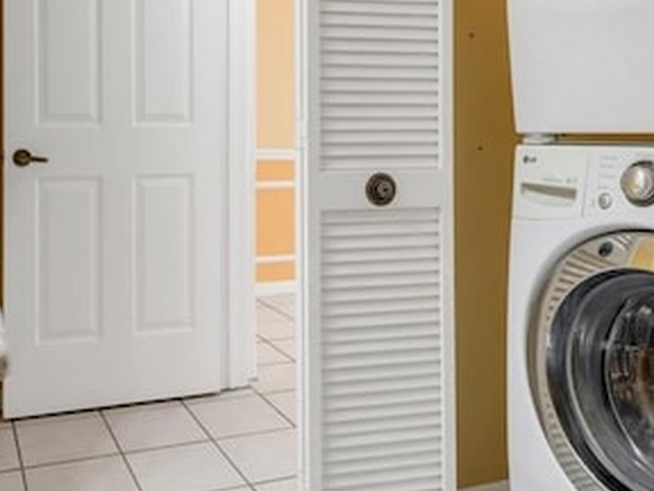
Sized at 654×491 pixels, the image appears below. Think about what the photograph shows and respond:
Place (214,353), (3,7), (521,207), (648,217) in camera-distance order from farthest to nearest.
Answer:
(214,353) > (3,7) > (521,207) > (648,217)

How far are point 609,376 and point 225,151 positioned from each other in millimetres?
1588

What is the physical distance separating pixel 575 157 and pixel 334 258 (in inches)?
19.1

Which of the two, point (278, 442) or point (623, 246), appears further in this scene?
point (278, 442)

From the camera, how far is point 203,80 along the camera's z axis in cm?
247

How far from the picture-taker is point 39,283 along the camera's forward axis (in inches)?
89.1

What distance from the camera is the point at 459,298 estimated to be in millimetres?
1802

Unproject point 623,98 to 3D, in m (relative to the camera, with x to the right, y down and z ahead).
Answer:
(0.49, -0.25, 1.23)

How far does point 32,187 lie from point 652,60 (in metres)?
1.87

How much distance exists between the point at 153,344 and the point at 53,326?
0.38 metres

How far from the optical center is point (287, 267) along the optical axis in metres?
4.36

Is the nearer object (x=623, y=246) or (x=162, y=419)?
(x=623, y=246)

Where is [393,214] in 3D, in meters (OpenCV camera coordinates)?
(0.13, -0.07, 1.49)

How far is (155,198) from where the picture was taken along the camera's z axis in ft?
7.99

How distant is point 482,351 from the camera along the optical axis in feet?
6.11

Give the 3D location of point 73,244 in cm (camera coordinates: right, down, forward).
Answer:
(-91, 0, 232)

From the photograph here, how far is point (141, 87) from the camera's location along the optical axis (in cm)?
236

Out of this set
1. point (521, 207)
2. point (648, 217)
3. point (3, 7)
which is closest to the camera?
point (648, 217)

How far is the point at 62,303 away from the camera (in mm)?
2316

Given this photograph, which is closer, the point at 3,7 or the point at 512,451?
the point at 512,451

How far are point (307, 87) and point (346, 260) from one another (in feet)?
1.21

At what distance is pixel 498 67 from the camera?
5.82ft

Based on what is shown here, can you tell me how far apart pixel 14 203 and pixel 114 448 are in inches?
34.9
